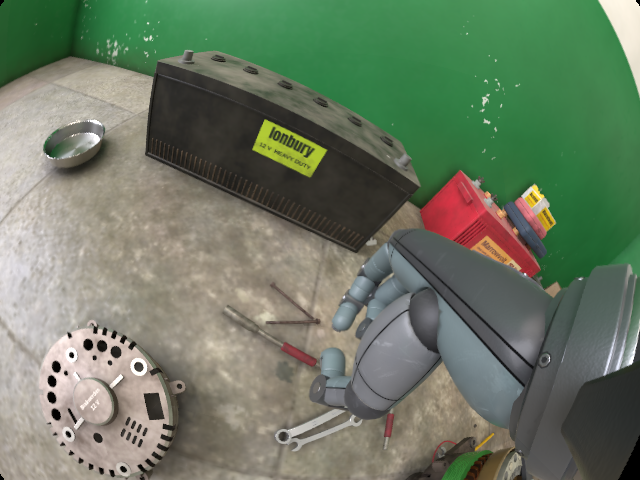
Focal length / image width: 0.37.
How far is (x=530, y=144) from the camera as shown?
575 millimetres

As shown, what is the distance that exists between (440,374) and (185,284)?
51.5 centimetres

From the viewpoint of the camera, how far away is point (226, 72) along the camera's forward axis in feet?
1.049

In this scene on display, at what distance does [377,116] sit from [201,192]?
21.75 inches

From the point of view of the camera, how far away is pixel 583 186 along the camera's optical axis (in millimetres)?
587

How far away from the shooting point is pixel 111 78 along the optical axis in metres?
0.475

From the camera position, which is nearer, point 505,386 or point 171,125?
point 505,386

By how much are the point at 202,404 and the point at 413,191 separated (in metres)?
0.447

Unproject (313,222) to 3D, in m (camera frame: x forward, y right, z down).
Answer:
(0.469, -0.013, -0.034)

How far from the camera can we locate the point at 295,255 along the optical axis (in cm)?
43.0

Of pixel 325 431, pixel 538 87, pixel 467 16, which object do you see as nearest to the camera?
pixel 325 431

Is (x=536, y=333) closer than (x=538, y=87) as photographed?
Yes

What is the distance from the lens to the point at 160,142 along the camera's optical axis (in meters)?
0.364

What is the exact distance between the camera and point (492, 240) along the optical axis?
613 mm

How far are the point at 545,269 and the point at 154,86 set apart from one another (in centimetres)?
182.4

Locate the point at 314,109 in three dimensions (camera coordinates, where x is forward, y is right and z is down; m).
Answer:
(0.369, -0.009, -0.225)

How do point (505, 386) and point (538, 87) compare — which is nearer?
point (505, 386)

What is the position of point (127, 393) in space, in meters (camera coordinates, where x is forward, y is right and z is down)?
(0.133, -0.173, 0.138)

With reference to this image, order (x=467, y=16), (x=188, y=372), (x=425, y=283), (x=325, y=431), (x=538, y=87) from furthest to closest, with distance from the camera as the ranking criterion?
(x=538, y=87), (x=467, y=16), (x=325, y=431), (x=188, y=372), (x=425, y=283)

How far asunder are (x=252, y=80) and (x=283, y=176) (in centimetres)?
18.6

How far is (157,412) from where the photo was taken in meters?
0.178

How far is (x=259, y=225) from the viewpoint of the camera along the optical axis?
1.415 feet

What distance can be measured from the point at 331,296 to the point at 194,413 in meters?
0.289
